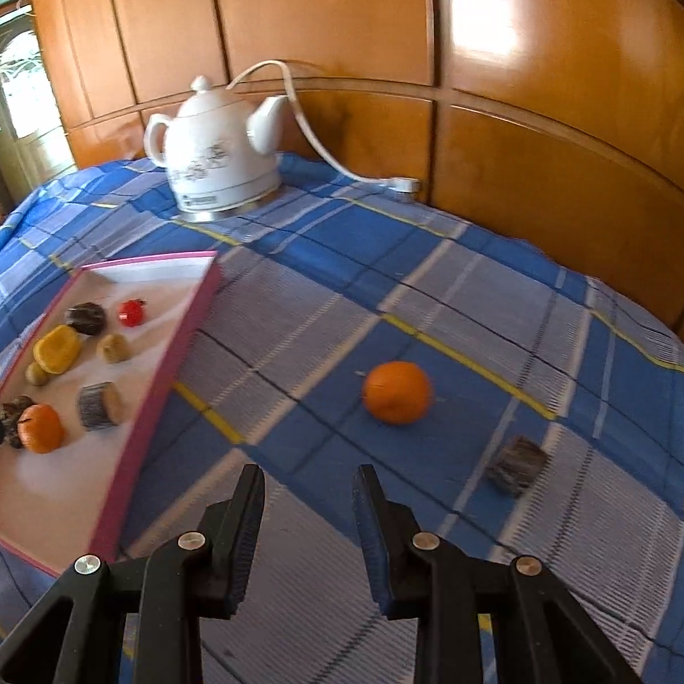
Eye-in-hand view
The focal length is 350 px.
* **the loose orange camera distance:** 20.6 cm
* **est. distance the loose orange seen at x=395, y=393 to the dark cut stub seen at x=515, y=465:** 8.5 cm
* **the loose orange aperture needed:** 4.5 cm
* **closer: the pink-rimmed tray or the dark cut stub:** The dark cut stub
